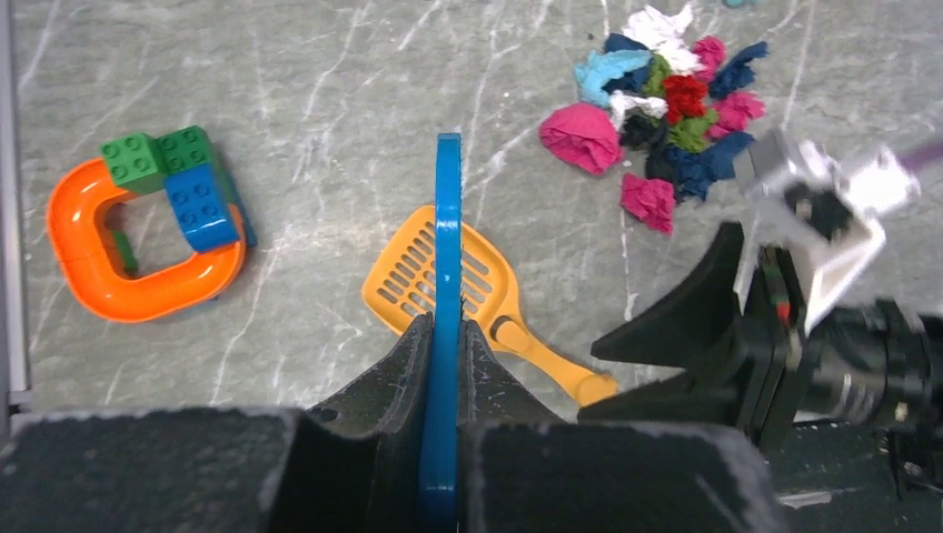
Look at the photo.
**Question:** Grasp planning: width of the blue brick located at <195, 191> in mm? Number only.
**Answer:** 35

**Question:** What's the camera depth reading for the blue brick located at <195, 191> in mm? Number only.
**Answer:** 342

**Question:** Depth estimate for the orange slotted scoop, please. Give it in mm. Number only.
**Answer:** 403

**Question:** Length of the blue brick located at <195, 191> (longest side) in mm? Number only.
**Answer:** 60

